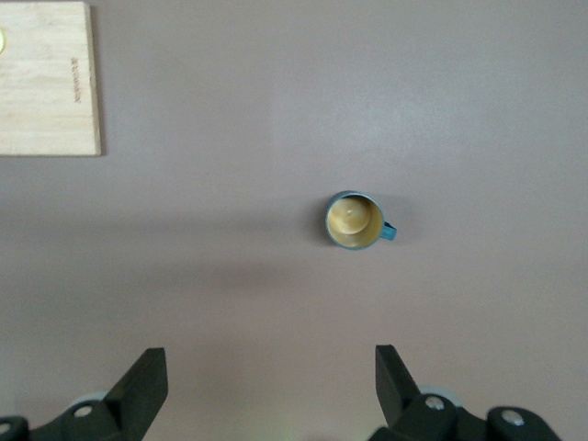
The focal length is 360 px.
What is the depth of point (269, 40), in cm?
56.2
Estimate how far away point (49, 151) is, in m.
0.59
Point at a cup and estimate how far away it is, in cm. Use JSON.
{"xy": [356, 224], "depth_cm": 60.0}
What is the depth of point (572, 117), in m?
0.55
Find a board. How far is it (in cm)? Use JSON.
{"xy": [48, 75], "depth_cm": 57.3}
